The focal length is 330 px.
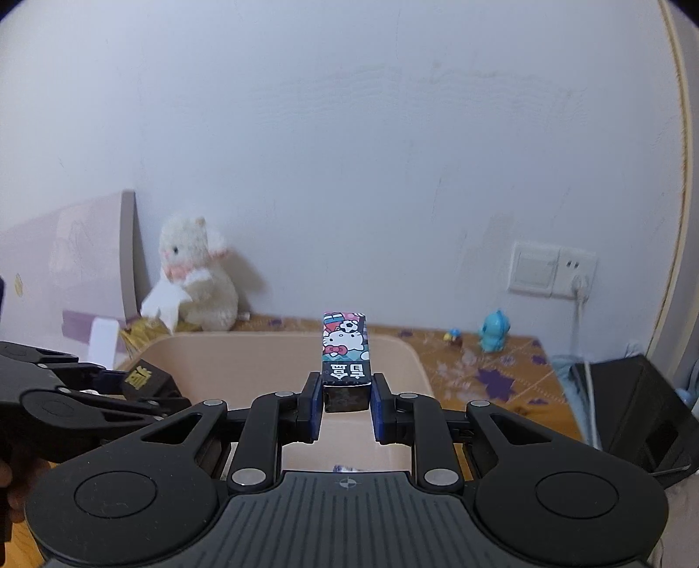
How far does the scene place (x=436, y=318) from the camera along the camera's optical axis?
57.3 cm

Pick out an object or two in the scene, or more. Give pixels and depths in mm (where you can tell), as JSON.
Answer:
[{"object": "blue figurine", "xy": [493, 330], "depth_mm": 489}, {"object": "tall Hello Kitty carton", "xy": [344, 354], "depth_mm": 137}, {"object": "wall socket", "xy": [551, 268], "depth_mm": 483}, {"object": "bin", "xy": [394, 350], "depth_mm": 323}, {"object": "black case", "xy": [634, 402]}]

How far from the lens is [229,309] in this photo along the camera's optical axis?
0.573 meters

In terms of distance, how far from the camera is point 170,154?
535mm

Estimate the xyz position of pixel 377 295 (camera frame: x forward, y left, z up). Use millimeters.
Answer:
(578, -49, 21)

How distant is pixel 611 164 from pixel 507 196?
0.220 metres

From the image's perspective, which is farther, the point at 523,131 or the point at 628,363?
the point at 628,363

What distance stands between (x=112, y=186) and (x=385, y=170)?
25.12 inches

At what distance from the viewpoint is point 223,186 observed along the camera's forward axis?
21.50 inches

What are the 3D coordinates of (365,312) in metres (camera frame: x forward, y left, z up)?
(0.596, -0.027, -0.010)

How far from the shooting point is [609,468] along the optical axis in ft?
0.157

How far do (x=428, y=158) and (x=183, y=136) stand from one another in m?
0.463

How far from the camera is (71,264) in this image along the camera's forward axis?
0.619 metres

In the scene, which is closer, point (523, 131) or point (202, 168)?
point (523, 131)

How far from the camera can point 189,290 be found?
1.540 feet

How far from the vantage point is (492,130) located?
1.377ft

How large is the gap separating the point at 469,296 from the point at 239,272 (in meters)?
0.435
